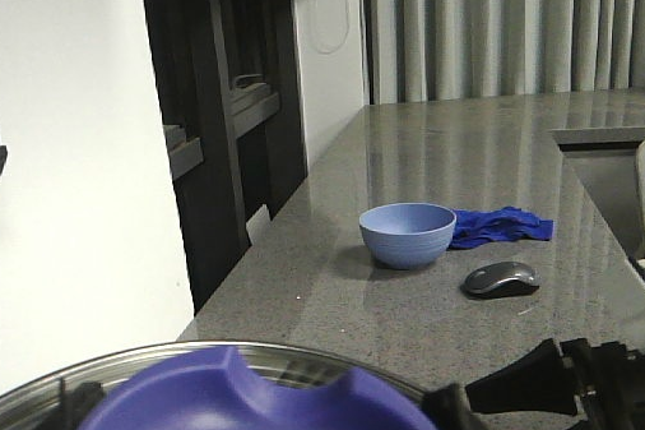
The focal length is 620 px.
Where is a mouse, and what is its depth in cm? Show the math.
Position in the image: (499, 278)
Opposite edges: (497, 263), (501, 297)
Size in the image = sqrt((501 - 497)^2 + (297 - 263)^2) = 34 px
Physical size: about 4.6 cm
Depth = focal length * physical size / size in the image = 620 * 4.6 / 34 = 83.9 cm
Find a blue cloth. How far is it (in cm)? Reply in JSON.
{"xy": [506, 225], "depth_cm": 101.7}
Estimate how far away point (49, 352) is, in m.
0.563
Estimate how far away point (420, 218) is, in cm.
99.1
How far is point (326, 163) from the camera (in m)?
1.639
